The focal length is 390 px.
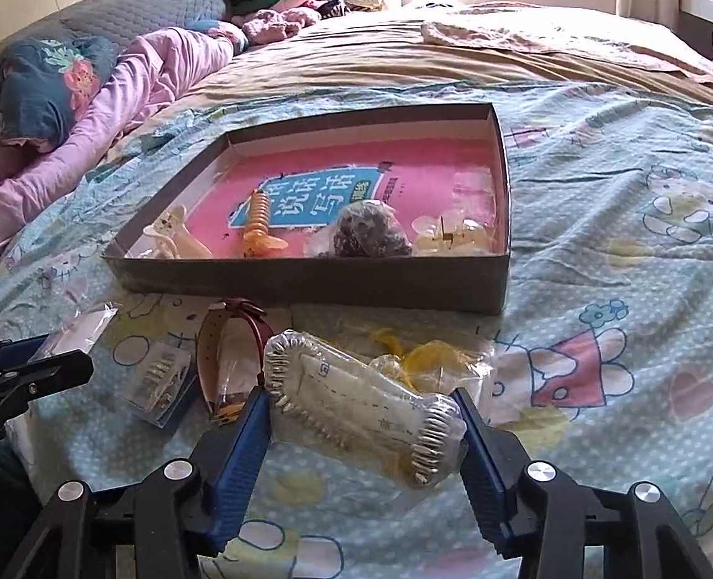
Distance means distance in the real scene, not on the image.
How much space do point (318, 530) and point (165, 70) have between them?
1.19 metres

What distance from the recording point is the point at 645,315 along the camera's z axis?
168mm

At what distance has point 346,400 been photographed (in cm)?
10.2

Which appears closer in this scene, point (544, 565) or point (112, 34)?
point (544, 565)

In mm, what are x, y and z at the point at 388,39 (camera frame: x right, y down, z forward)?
(82, -664, 859)

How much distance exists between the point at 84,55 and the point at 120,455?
0.87 m

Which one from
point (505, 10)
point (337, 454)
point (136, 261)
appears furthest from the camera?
point (505, 10)

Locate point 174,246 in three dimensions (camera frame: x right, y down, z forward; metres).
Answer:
(-0.138, -0.033, 0.267)

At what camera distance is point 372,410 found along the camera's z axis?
9.9cm

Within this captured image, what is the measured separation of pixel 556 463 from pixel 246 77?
3.318ft

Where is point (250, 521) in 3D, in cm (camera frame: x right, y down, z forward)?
(-4.8, 10.3, 14.3)

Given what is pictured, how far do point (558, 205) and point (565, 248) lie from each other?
0.165 ft

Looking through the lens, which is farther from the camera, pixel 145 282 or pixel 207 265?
pixel 145 282

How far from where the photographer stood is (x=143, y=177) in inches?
19.50

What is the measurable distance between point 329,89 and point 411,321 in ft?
1.63

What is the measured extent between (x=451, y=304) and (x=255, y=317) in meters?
0.10

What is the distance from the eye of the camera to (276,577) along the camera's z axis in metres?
0.11

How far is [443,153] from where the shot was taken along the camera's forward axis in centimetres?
33.0

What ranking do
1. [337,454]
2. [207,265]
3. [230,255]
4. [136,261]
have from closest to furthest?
[337,454]
[207,265]
[136,261]
[230,255]

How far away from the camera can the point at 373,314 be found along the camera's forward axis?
0.22 meters

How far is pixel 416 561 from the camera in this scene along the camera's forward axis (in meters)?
0.12

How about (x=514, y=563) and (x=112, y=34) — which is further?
(x=112, y=34)

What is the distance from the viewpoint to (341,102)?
520 millimetres
